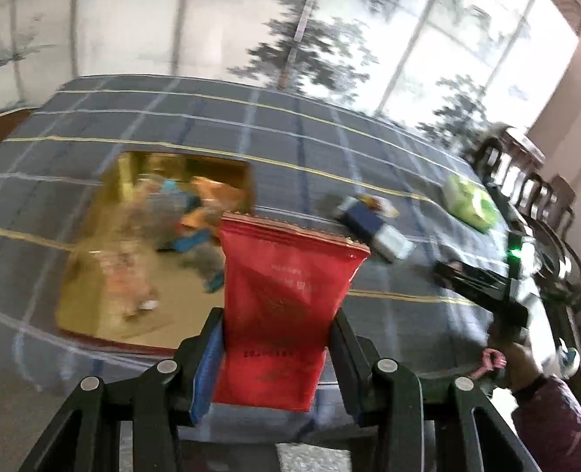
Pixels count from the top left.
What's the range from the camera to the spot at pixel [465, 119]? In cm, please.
~116.0 cm
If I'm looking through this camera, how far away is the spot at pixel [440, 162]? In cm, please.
~68.5 cm
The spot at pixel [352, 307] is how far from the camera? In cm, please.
~30.0 cm
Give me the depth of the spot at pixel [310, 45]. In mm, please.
~898 mm
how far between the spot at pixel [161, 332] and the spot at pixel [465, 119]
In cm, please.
~161.7 cm
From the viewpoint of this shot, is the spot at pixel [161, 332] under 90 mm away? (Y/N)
N
